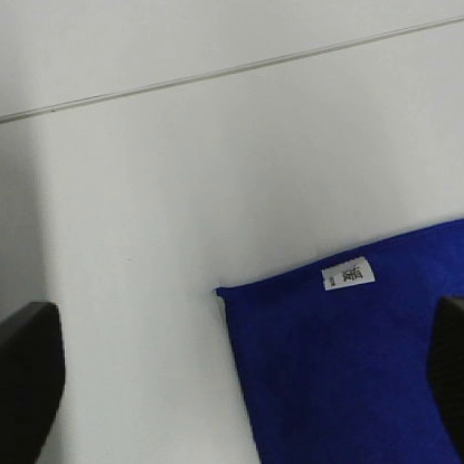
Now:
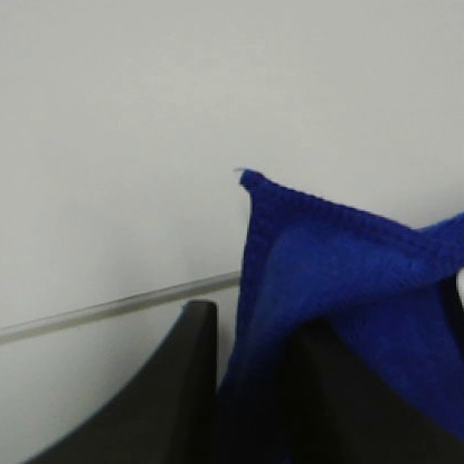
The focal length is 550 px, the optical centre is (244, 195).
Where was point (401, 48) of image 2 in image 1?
out of view
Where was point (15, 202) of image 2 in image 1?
[191, 11]
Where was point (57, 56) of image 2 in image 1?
out of view
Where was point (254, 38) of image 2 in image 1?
out of view
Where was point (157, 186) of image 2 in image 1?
[256, 3]
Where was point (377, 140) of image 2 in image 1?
out of view
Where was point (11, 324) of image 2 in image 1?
[200, 65]
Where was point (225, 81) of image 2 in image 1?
out of view
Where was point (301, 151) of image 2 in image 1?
out of view
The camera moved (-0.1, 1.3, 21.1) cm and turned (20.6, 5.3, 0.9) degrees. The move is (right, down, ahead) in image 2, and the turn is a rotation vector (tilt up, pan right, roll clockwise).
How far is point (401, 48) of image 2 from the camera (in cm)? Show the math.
In image 1: out of view, so can't triangulate
Depth ≈ 22.8 cm
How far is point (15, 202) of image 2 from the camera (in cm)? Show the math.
In image 1: (191, 11)
Lens distortion: small
Without the rotation = (191, 11) rotated by (-20.6, -5.3, -0.9) degrees = (141, 216)
Disparity in x = 141 − 15 = 126 px
Pixels from centre = 141 − 244 = -103 px
Depth = (focal length × move right − pixels from centre × move ahead) / disparity = (550 × (-0.1) − (-103) × 21.1) / 126 = (-55 − (-2173.3)) / 126 = 2118.3 / 126 = 16.8 cm
